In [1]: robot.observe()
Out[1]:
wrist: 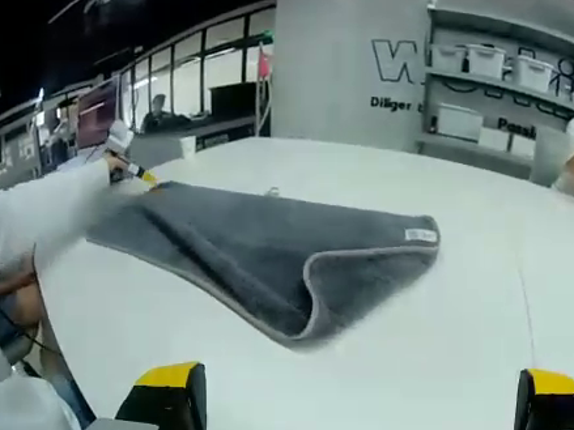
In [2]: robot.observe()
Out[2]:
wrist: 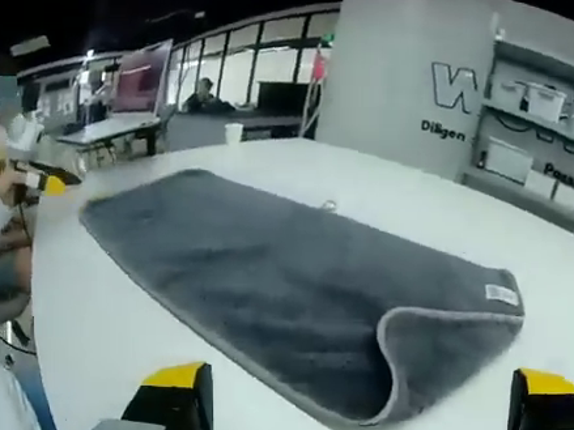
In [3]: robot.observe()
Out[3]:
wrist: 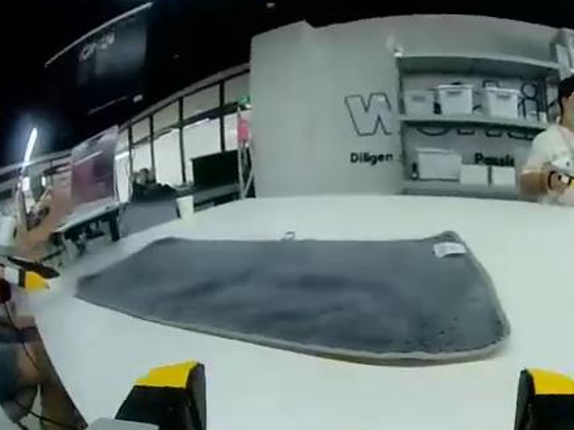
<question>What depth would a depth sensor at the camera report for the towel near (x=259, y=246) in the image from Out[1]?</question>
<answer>41.3 cm</answer>
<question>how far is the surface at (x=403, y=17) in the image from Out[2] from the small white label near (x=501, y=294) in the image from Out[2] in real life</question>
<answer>301.6 cm</answer>
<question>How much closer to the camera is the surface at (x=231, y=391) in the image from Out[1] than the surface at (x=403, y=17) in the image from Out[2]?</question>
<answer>196.4 cm</answer>
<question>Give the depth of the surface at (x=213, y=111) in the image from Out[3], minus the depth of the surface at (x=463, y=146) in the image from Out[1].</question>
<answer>235.7 cm</answer>
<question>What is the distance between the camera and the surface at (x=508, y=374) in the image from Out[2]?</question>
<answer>17.3 cm</answer>
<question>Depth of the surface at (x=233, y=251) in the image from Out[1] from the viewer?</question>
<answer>40.6 cm</answer>
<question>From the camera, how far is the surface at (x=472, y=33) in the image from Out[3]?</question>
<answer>194.2 cm</answer>
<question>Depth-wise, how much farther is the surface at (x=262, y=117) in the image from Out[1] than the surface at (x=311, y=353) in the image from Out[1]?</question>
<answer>286.4 cm</answer>
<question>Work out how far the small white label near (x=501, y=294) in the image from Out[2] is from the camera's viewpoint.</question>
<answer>28.1 cm</answer>
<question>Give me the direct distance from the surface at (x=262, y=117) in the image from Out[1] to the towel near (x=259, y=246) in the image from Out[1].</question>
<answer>295.4 cm</answer>
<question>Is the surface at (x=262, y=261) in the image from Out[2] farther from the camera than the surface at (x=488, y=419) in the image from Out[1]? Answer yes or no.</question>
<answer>Yes</answer>
